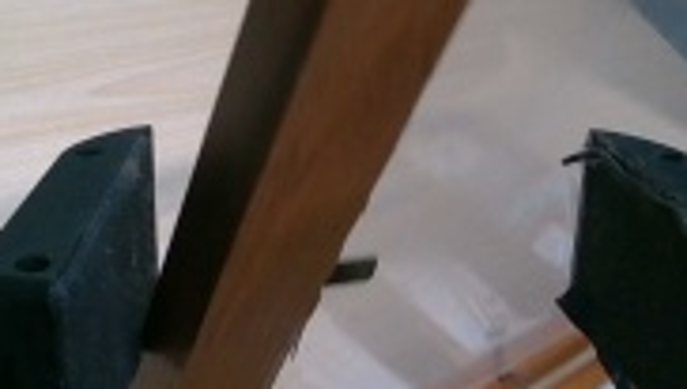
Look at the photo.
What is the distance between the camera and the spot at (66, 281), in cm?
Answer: Roughly 7.0 centimetres.
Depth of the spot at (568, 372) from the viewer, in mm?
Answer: The spot at (568, 372) sits about 245 millimetres away.
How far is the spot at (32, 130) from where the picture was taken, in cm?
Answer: The spot at (32, 130) sits about 27.4 centimetres away.
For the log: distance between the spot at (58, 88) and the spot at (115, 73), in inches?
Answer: ~1.0 inches
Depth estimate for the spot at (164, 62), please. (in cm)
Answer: Depth: 32.6 centimetres.
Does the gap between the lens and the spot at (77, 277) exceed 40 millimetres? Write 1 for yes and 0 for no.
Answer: 1
